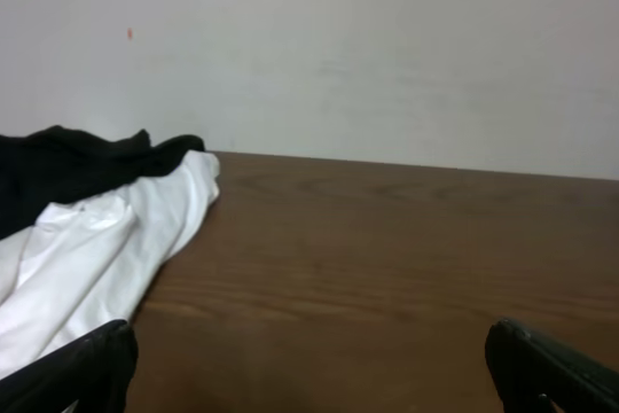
Q: How far must the jaws travel forward to reach the level of the white cloth at (x=56, y=280) (millimetres)? A rough figure will do. Write numbers in words.
A: One hundred fifty-one millimetres
Q: Tell me whether the black garment at (x=8, y=173) is left or right of the end effector.
A: Left
Q: What's the camera's distance to the black garment at (x=8, y=173) (millimetres)? A rough figure will do. Write numbers in words.
A: Three hundred eighty-three millimetres
Q: Should the end effector go left or right so it's aligned with the white cloth at (x=56, y=280)?
A: Left
